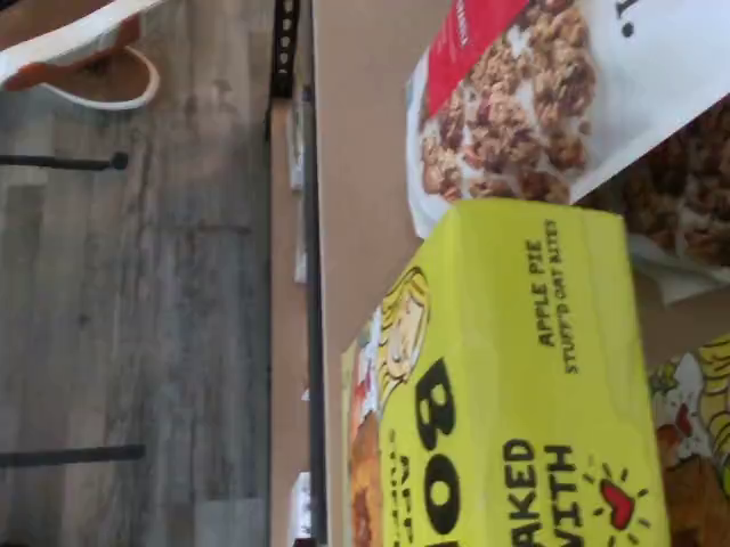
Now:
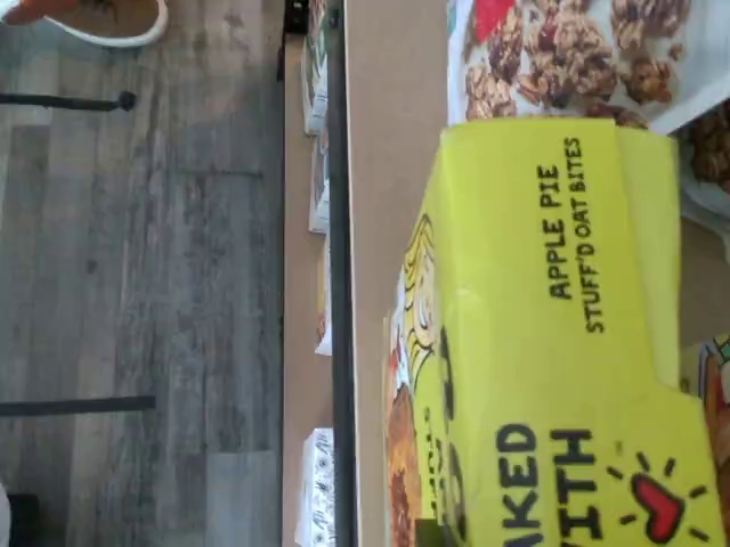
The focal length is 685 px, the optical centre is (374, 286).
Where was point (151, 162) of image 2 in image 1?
[142, 218]
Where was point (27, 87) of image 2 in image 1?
[24, 148]
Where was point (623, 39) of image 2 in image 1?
[543, 117]
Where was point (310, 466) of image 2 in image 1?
[297, 510]
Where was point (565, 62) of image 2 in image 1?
[498, 135]
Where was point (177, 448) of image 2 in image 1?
[166, 498]
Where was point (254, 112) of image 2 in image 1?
[242, 169]
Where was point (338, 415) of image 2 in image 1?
[315, 447]
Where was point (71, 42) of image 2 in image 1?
[66, 106]
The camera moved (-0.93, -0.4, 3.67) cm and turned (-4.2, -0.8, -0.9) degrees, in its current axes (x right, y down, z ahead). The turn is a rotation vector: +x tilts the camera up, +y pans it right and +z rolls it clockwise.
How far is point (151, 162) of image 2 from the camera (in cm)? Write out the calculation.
Match in image 1: (142, 218)
Lens distortion: small
Without the rotation = (142, 218) rotated by (4.2, 0.8, 0.9) degrees = (152, 164)
Disparity in y = 164 - 162 = 2 px, too small to triangulate
Depth: about 107.1 cm
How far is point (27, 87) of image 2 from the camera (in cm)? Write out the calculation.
Match in image 1: (24, 148)
Lens distortion: small
Without the rotation = (24, 148) rotated by (4.2, 0.8, 0.9) degrees = (32, 91)
Disparity in x = 32 - 27 = 5 px, too small to triangulate
Depth: about 108.0 cm
